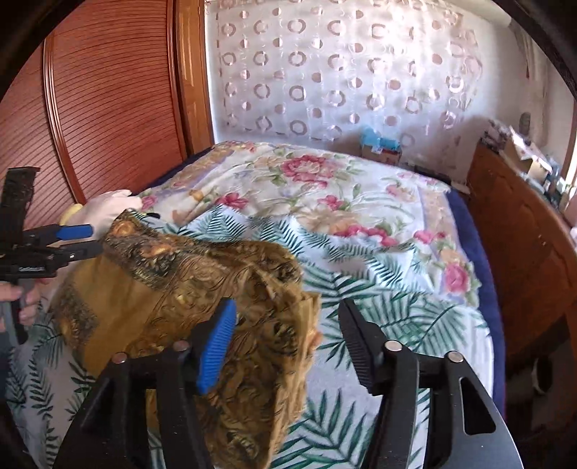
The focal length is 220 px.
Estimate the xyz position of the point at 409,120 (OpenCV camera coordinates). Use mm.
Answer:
(939, -962, 1362)

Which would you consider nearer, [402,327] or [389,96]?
[402,327]

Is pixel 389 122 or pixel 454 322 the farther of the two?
pixel 389 122

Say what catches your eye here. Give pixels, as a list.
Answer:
- garment (202, 285)
- wooden wardrobe (108, 108)

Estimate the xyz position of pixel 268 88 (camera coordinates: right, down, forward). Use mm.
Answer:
(-160, -1318, 1568)

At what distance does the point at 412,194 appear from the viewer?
2.980 ft

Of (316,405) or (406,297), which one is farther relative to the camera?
(406,297)

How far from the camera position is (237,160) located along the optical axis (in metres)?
1.090

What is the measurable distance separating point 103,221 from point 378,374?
16.74 inches

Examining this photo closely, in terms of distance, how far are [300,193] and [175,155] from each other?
78.3cm

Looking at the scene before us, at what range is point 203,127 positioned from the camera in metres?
1.823

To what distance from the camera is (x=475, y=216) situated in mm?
1256

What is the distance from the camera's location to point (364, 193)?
89.4 cm

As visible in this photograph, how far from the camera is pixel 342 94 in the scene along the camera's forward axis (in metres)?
1.436

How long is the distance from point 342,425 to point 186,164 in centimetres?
123.2

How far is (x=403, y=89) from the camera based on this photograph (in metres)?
1.217

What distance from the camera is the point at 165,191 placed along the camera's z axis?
81.4 cm

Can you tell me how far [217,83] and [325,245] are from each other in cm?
195.0
